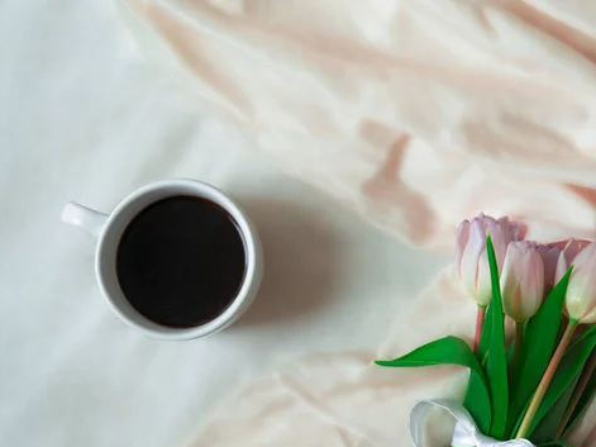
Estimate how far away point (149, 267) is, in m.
0.636
